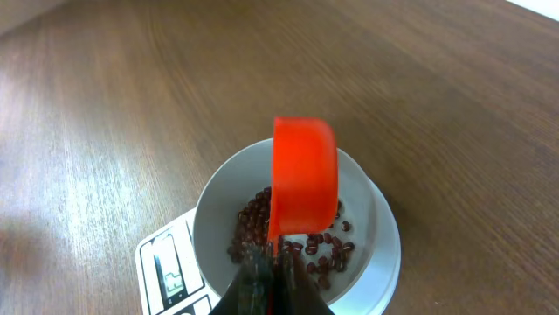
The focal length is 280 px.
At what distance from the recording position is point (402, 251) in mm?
232

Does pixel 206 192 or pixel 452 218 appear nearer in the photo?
pixel 206 192

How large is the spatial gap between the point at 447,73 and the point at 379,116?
0.321ft

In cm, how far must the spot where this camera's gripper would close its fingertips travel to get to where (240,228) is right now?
12.6

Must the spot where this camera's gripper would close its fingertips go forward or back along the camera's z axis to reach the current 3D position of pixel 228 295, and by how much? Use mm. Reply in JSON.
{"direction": "back", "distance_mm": 32}

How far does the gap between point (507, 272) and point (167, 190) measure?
1.051 feet

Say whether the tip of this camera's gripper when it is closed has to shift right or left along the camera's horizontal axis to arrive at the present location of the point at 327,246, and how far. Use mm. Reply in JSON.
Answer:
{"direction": "right", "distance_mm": 37}

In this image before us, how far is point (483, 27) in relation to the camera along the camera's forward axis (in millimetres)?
344

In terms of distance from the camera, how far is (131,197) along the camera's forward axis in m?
0.328

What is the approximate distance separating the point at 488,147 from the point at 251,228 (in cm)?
23.1

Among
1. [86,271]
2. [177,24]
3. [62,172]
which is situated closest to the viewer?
[86,271]

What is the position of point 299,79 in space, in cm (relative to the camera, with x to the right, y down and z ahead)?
(2.9, -10.1, 36.8)

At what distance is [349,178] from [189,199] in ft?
0.604

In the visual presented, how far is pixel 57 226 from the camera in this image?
330mm

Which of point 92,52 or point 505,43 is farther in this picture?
point 92,52

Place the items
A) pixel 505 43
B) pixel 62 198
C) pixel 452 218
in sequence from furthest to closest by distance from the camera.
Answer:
1. pixel 62 198
2. pixel 505 43
3. pixel 452 218

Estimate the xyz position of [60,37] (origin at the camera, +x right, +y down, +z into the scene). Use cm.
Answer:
(-46.8, -25.9, 60.7)

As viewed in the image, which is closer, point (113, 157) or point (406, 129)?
point (406, 129)

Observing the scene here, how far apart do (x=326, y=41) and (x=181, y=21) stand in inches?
11.40

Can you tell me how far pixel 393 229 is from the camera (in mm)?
205

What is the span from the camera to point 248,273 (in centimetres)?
7.3

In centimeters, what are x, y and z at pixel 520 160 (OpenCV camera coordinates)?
(21.7, 0.3, 25.0)

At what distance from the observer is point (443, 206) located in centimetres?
24.4

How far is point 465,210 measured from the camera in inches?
9.37

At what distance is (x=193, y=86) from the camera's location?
40.9 cm

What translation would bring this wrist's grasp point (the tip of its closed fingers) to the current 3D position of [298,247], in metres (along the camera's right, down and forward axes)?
(0.016, 0.031, 0.114)

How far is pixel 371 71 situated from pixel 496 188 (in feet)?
0.603
